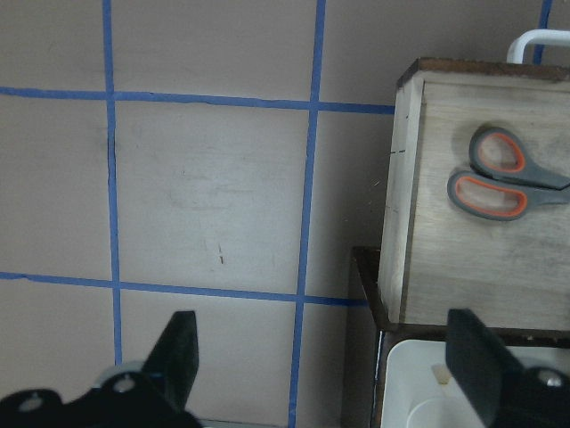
* **the scissors target offset from fingertips:** Right 0.174m, up 0.020m and forward 0.213m.
